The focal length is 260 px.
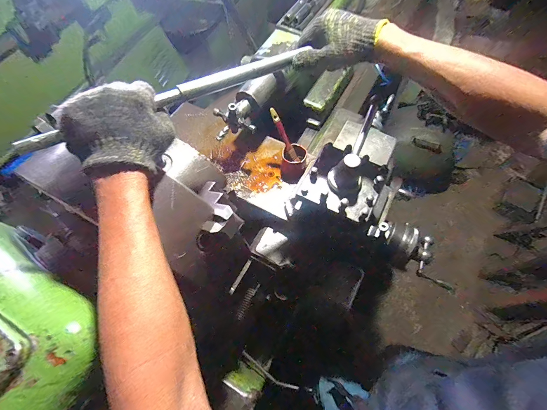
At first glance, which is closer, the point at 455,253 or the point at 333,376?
the point at 333,376

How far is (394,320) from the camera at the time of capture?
1.334 m

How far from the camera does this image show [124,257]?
24.6 cm

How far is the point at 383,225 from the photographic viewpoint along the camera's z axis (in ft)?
1.487

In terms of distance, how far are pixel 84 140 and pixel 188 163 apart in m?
0.173

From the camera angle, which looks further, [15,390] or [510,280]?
[510,280]

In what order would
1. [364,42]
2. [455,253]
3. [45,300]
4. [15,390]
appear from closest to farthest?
[15,390]
[45,300]
[364,42]
[455,253]

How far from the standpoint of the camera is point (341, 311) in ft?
2.251

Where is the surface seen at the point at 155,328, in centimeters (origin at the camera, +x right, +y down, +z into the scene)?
(-9.9, 10.4, 22.1)

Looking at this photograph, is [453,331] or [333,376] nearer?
[333,376]

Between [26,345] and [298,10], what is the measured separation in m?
0.827

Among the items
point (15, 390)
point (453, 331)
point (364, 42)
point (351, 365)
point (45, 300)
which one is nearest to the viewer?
point (15, 390)

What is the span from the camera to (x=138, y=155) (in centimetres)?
29.7

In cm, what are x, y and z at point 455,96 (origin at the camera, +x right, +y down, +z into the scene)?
(24.1, -14.3, 34.6)

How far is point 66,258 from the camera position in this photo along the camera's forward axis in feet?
1.253

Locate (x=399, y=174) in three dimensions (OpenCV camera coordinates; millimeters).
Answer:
(750, -183, 1556)

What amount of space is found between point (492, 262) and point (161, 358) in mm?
1722

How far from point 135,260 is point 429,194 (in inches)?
67.15

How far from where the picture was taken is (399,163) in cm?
151.4

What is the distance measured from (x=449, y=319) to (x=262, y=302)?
112.7cm

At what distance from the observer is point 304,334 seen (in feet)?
2.335

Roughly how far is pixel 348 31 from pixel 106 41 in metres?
1.390

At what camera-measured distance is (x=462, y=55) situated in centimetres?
33.8
